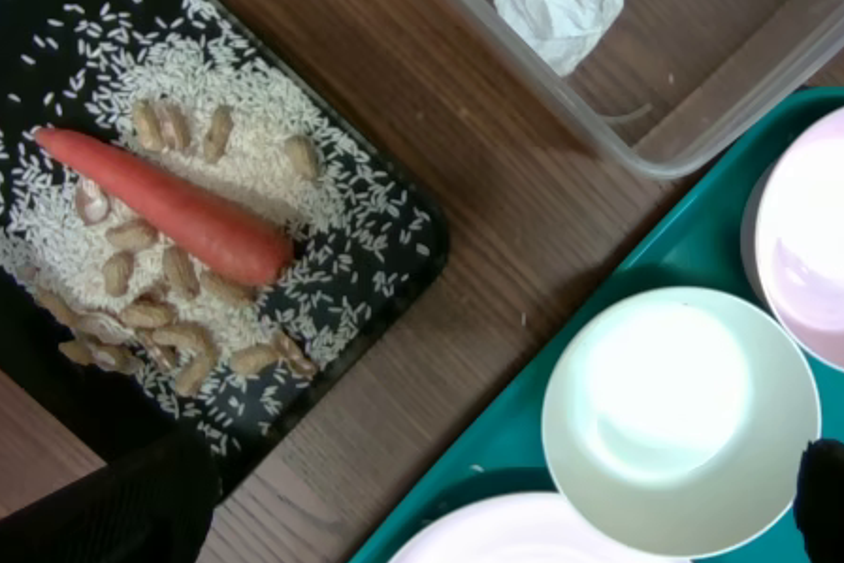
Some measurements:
Please report the left/right offset of the pink plate at 517,539 from the gripper. Answer: I'd say 0.5 cm to the right.
What distance along the pointing axis separates the jaws from the white bowl at 681,422? Answer: 15.9 cm forward.
How far must the end effector move forward until its tips are level with the pink plate at 517,539? Answer: Approx. 13.9 cm.
Could you tell me how far to the left or right the white bowl at 681,422 is from the fingers? Answer: Roughly 8.4 cm to the right.
